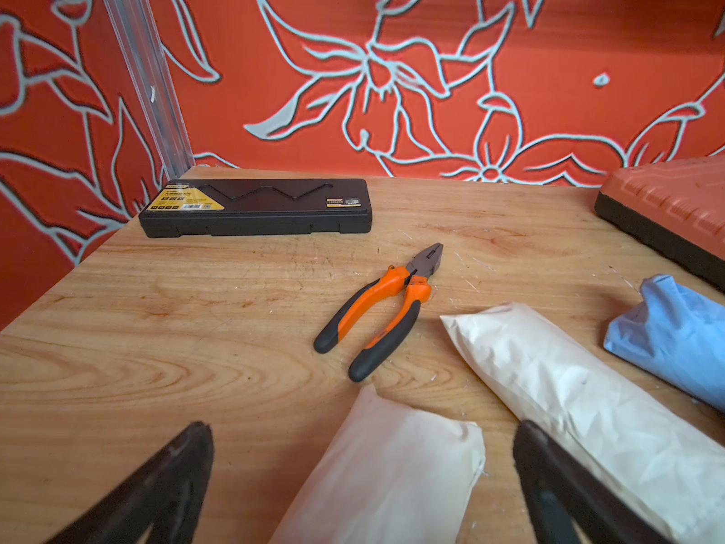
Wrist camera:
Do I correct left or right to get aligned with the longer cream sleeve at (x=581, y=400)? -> right
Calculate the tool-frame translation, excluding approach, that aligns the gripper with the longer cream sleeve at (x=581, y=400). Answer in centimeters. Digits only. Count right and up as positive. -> 11.1, -4.1
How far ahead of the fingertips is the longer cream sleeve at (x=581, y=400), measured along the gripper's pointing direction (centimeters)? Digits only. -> 4.7
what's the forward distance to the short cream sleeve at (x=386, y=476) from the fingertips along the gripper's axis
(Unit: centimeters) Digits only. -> 1.4
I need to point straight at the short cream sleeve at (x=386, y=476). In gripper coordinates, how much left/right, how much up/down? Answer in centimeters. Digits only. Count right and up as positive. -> 1.0, -4.4
